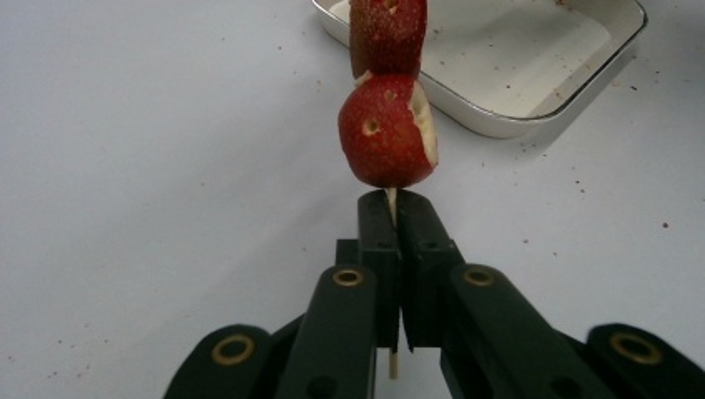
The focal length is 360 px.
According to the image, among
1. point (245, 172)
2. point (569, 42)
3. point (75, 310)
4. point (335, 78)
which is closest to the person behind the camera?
point (75, 310)

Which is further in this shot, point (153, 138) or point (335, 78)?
point (335, 78)

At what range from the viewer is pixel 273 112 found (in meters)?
0.170

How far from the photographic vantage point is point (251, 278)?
12.6 centimetres

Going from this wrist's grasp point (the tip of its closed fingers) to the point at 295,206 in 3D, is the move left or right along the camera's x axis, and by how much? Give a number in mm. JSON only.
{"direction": "left", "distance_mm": 33}

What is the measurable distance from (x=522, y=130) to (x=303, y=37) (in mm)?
127

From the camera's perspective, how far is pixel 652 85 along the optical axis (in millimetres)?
195

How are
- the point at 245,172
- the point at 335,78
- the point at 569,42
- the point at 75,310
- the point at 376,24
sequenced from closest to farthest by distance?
the point at 376,24 → the point at 75,310 → the point at 245,172 → the point at 335,78 → the point at 569,42

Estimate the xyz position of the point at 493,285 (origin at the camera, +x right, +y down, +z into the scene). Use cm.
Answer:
(2.6, 1.6, 6.6)

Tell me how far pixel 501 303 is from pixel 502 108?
5.43 inches

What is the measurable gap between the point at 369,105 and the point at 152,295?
9.9cm

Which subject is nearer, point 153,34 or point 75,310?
point 75,310

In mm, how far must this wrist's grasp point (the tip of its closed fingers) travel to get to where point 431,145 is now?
38

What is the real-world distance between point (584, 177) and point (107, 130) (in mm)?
212

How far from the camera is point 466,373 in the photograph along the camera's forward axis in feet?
0.212

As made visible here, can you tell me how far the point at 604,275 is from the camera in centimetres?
13.3

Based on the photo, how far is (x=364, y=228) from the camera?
84mm

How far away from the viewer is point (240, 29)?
0.203 metres

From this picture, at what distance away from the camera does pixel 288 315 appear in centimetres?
11.9

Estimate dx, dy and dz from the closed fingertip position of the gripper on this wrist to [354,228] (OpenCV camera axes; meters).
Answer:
(-0.009, 0.005, 0.026)

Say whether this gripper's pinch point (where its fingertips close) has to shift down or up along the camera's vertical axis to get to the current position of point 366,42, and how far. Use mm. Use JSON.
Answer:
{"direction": "up", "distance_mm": 42}

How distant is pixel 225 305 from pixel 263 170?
0.057 m

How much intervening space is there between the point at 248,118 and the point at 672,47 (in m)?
0.252

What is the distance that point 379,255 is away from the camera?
0.250 ft

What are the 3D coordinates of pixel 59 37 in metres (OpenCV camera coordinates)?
(-0.157, -0.087, 0.192)

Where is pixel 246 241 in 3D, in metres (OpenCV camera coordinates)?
(-0.039, 0.016, 0.133)
